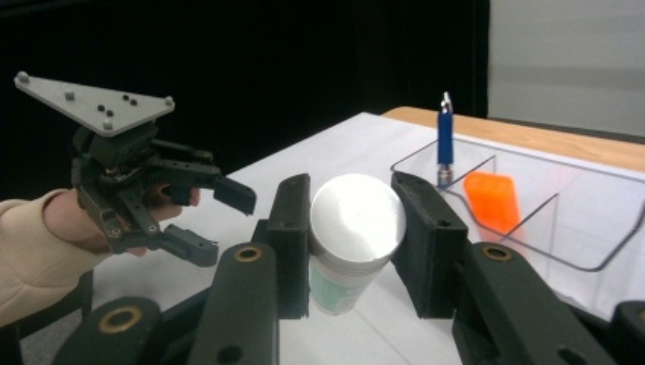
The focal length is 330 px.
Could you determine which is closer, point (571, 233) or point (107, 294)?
point (571, 233)

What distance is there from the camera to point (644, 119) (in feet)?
4.25

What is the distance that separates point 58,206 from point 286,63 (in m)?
1.03

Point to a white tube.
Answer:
(350, 228)

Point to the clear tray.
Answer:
(533, 228)

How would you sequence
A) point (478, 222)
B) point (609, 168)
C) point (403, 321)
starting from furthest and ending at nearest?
point (609, 168) → point (403, 321) → point (478, 222)

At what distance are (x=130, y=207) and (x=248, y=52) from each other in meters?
0.98

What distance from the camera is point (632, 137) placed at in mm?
1351

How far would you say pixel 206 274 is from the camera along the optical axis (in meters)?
0.34

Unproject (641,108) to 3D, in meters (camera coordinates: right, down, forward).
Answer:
(1.248, -0.287, 1.287)

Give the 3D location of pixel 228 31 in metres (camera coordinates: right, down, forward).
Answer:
(-0.297, -0.482, 1.052)

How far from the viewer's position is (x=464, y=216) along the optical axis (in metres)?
0.19

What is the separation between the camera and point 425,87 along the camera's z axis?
141.3 centimetres

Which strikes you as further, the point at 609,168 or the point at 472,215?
the point at 609,168

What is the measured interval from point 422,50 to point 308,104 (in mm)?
519

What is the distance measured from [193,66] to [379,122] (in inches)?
27.71

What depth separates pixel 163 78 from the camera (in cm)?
98.0

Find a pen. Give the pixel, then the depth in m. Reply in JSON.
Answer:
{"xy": [444, 143], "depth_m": 0.244}

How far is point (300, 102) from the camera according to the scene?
1272mm

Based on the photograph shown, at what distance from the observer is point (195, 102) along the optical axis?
1051 mm
